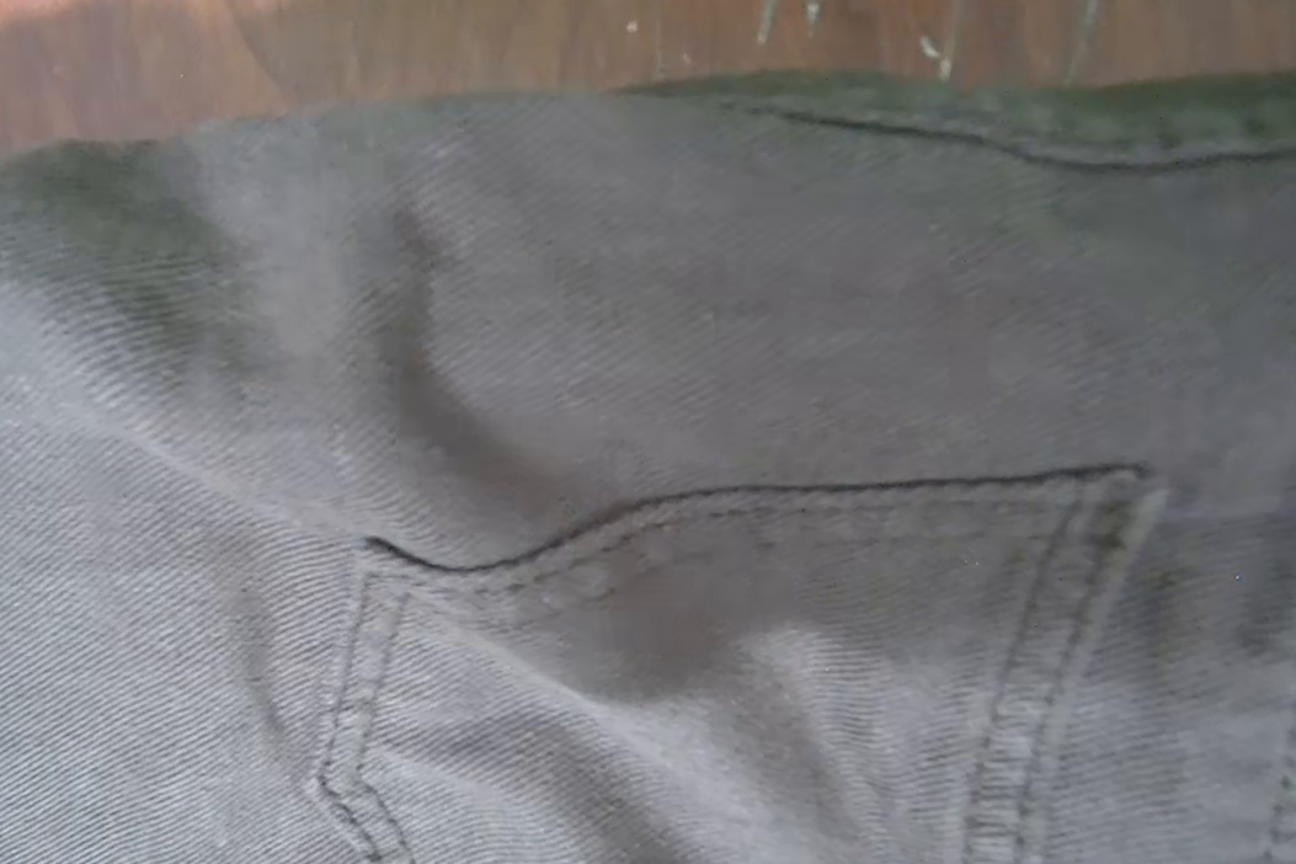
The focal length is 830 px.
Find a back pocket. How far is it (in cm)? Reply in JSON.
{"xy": [691, 744], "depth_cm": 13.3}
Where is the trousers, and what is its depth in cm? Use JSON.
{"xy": [895, 544], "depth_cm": 12.6}
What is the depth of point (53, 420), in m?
0.144
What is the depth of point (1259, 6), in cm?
12.0
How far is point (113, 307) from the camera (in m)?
0.140
